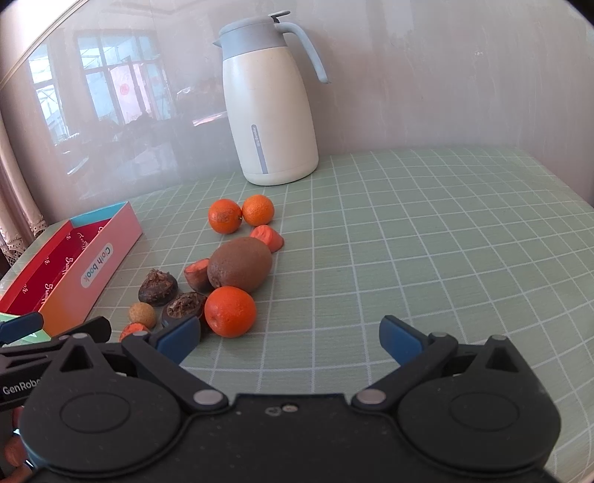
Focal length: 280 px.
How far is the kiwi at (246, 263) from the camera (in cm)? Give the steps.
Real size ≈ 5.5 cm
Edge pixels: (208, 259), (271, 267)
Apparent size = √((271 − 208)² + (267 − 259)²) = 64 px
Depth = focal length × real size / apparent size = 280 × 5.5 / 64 = 24.1 cm
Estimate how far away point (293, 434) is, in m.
0.046
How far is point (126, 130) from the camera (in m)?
0.484
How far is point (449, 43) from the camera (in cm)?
33.2
